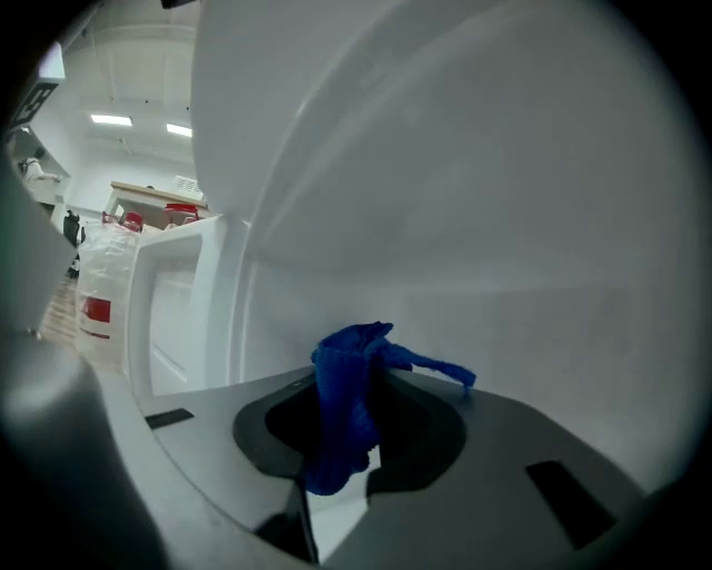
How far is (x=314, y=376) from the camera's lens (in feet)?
0.272

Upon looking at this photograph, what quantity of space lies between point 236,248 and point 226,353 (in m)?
0.084

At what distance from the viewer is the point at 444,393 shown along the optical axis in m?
0.062

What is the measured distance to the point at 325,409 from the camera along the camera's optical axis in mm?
77

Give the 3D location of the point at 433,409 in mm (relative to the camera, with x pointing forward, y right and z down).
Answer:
(53, 30, 50)

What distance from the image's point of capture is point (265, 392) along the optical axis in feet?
0.202

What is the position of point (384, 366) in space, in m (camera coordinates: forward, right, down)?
(0.094, 0.018, 0.051)

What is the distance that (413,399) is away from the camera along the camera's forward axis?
2.40 inches

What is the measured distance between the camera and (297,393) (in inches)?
2.59

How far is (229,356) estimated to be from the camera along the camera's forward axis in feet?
0.344

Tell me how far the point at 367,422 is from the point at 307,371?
0.143 feet

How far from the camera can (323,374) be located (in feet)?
0.270

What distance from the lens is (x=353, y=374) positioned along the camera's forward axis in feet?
0.271

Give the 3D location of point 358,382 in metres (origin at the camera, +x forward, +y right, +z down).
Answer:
(0.082, 0.002, 0.053)
